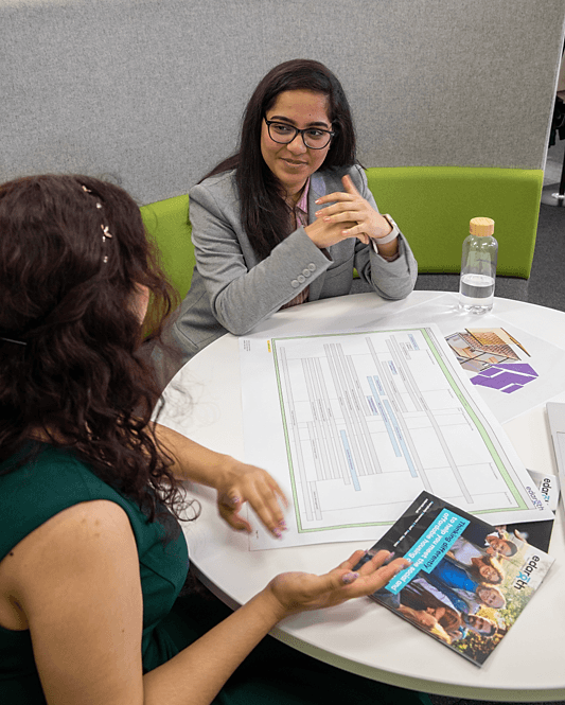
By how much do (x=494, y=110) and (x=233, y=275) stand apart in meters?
1.43

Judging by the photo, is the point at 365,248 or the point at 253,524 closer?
the point at 253,524

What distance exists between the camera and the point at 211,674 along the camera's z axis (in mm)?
816

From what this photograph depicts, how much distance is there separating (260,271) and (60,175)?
28.5 inches

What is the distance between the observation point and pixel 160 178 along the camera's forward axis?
7.09 feet

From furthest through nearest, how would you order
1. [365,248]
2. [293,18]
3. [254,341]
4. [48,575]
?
[293,18], [365,248], [254,341], [48,575]

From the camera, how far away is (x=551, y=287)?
10.7ft

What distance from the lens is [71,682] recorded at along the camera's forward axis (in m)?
0.67

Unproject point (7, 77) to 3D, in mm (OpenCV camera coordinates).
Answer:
(-773, -773, 1749)

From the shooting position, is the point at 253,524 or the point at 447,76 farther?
the point at 447,76

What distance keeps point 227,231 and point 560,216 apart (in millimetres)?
3077

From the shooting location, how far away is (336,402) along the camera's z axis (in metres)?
1.19

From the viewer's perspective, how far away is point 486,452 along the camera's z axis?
105 centimetres

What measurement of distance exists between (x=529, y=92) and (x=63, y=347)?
222cm

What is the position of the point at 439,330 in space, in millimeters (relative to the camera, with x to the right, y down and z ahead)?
(361, -51, 1430)

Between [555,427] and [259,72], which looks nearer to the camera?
[555,427]

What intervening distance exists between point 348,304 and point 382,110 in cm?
113

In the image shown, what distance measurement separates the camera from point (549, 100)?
91.5 inches

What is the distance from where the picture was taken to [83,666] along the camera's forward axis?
664 millimetres

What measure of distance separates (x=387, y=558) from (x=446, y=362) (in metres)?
0.56

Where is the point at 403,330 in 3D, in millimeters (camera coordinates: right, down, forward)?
(280, -52, 1438)

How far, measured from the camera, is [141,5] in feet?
6.23

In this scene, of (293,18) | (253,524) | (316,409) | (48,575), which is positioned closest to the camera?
(48,575)
